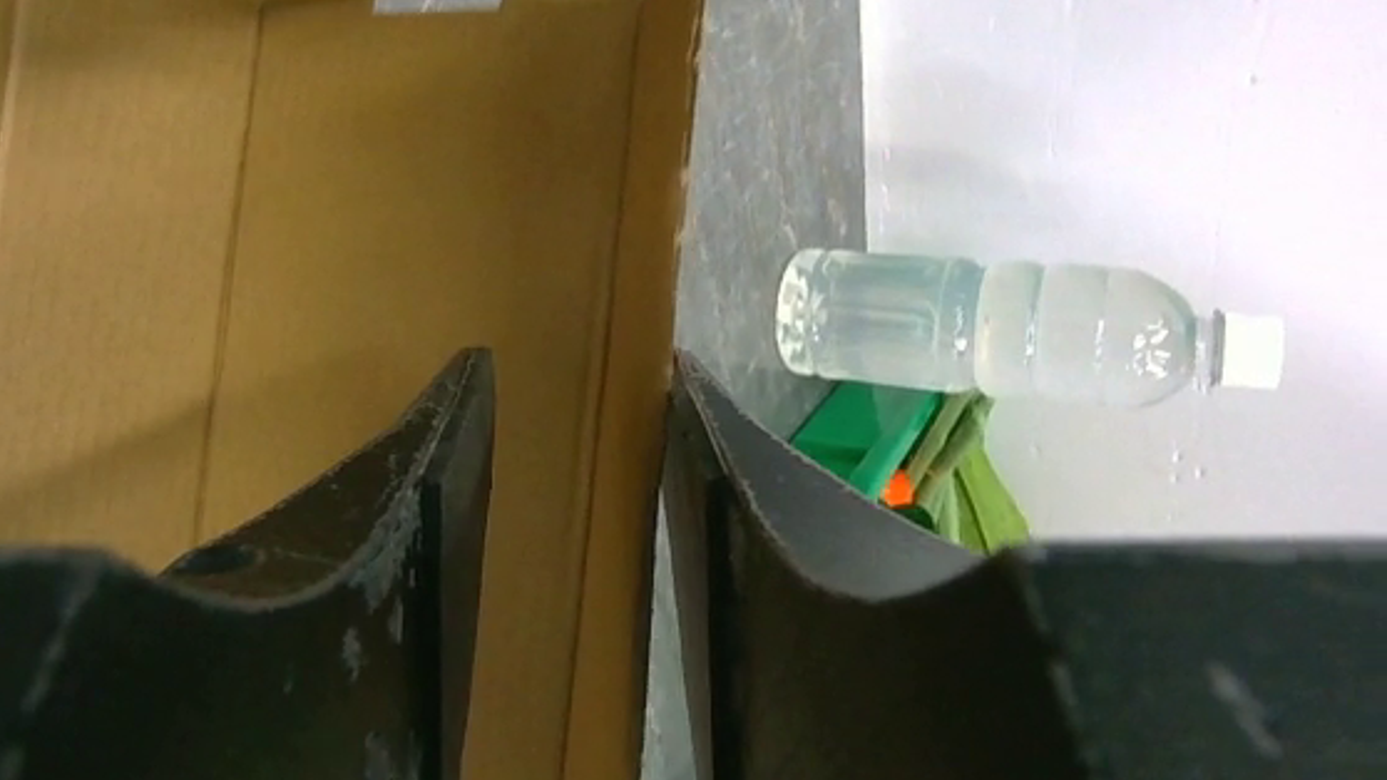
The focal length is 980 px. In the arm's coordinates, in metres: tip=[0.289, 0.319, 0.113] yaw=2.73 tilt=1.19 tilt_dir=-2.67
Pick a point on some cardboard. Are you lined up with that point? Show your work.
Cardboard: at (162, 195)
Where the gripper would land if lowered vertically: (364, 347)
Gap right in the picture ≈ -0.015 m
Gap up in the picture ≈ 0.027 m
Picture right, in the arm's axes = (cos(yaw), sin(yaw)) = (cos(2.73), sin(2.73)) = (-0.916, 0.400)
Picture up, in the arm's axes = (-sin(yaw), cos(yaw)) = (-0.400, -0.916)
Move = gap right × picture right + gap up × picture up = -0.015 × (-0.916, 0.400) + 0.027 × (-0.400, -0.916) = (0.003, -0.031) m
Goal = tip + move = (0.289, 0.319) + (0.003, -0.031) = (0.292, 0.288) m
Length of the move = √(0.003² + (-0.031)²) = 0.031 m
Lined up (within 0.02 m)? 0.031 ≥ 0.02, so no
